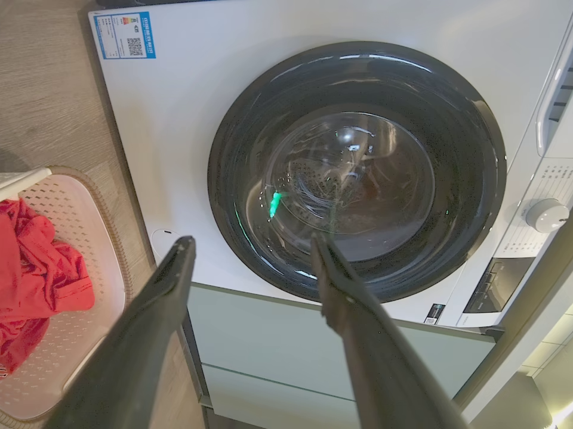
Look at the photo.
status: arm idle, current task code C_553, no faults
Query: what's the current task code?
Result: the current task code is C_553.
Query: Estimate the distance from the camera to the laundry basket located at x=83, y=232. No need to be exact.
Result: about 408 millimetres
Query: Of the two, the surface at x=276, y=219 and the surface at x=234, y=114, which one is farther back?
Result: the surface at x=276, y=219
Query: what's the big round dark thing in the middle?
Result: it's the door of a front-loading laundry machine.
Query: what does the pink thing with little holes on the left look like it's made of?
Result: it looks like it's made of plastic.
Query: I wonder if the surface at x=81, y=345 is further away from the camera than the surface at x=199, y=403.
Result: no
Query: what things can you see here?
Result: a laundry machine, a basket, red clothes, gripper fingers, a cabinet
